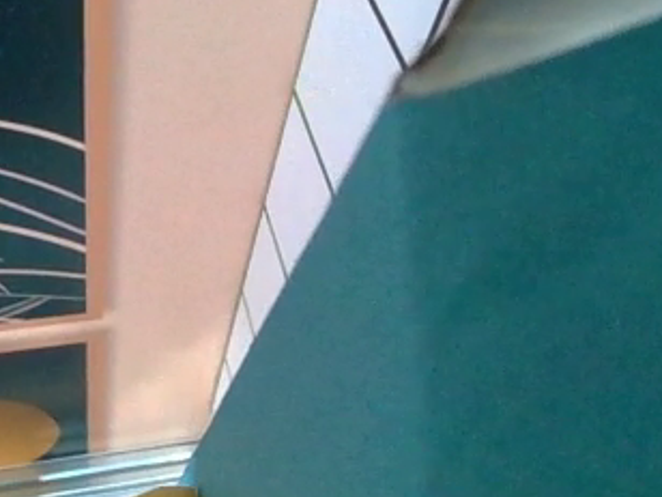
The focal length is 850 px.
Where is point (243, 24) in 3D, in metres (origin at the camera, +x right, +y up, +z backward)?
(-0.043, 0.109, -0.408)

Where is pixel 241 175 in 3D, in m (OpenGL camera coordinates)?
(-0.054, 0.044, -0.506)

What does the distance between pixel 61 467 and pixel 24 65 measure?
50.4cm

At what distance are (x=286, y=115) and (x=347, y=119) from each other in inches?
3.35

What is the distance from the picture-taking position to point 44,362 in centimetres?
62.5

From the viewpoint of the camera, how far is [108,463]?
2.612 feet

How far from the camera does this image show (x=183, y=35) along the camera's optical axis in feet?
1.32

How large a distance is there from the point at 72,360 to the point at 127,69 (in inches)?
11.84

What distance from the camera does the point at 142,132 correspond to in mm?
449

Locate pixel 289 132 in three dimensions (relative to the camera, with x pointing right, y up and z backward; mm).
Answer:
(-24, 65, -472)

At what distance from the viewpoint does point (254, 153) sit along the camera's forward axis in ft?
1.62

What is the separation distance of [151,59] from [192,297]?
0.779 feet

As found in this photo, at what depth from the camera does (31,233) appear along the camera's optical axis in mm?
493

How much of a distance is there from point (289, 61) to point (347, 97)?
0.07 meters

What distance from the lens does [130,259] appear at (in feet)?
1.79

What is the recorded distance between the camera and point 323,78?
413 mm

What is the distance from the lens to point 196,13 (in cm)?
39.4

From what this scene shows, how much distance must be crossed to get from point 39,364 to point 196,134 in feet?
0.88
